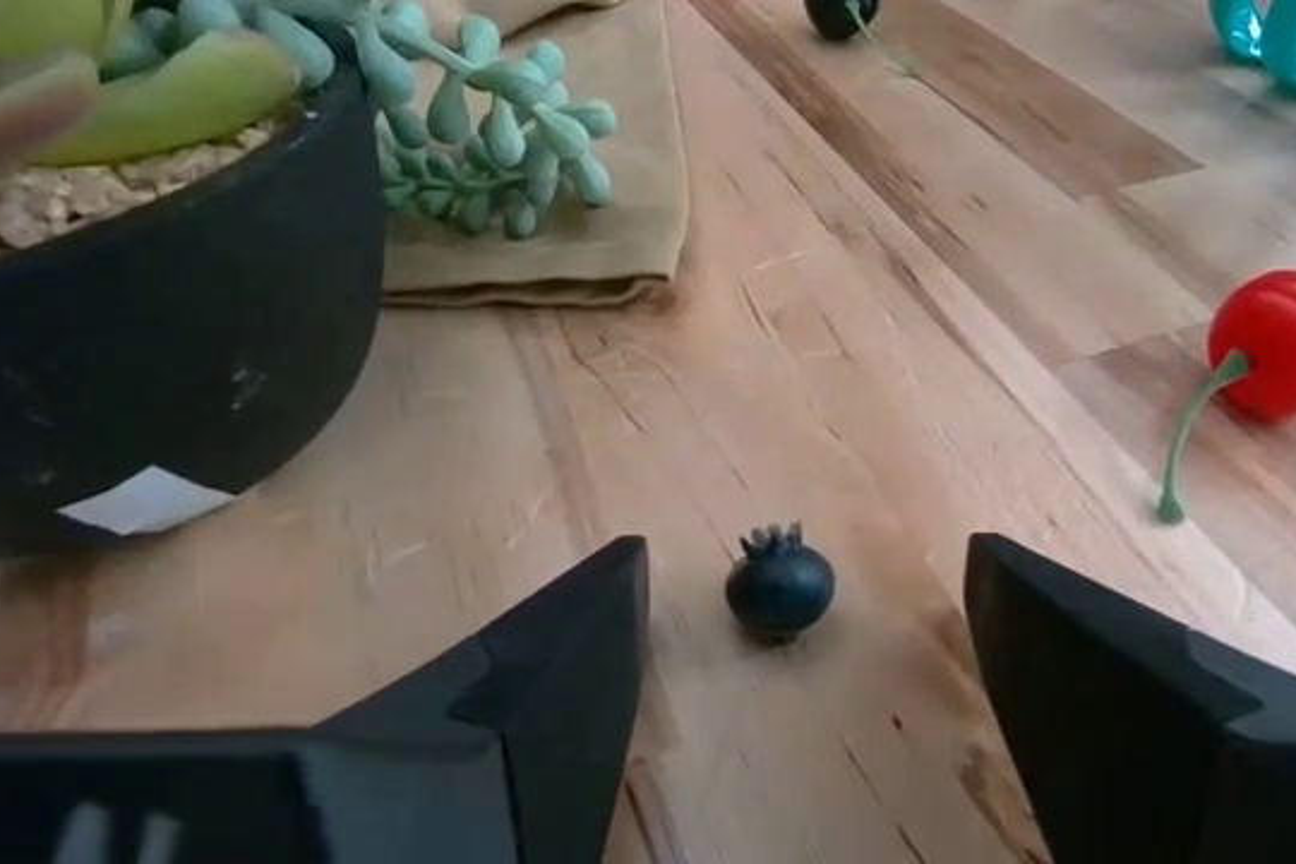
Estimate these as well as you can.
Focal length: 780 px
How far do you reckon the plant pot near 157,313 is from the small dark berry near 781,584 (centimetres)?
8 cm
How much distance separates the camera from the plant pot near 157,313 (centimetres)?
9 cm
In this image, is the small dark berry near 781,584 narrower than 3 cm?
Yes
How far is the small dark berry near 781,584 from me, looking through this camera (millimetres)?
107 mm
